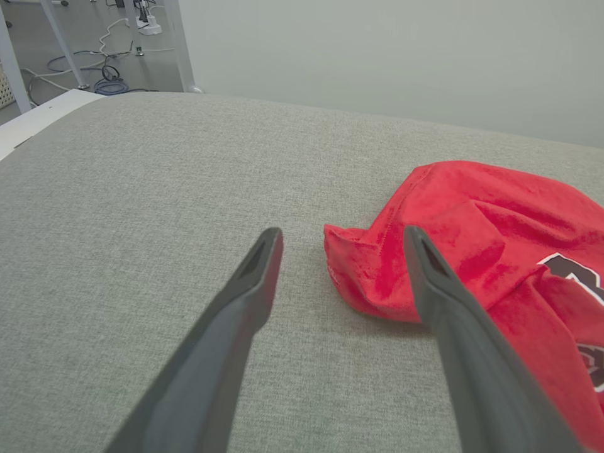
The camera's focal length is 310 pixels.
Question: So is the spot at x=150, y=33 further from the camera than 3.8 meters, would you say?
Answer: no

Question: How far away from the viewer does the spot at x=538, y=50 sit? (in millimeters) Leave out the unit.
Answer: 478

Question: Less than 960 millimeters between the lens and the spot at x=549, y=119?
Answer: yes

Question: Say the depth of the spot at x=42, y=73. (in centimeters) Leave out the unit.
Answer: 121.4

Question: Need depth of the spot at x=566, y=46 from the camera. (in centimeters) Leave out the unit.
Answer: 46.3

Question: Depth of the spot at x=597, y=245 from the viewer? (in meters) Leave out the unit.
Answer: 0.210

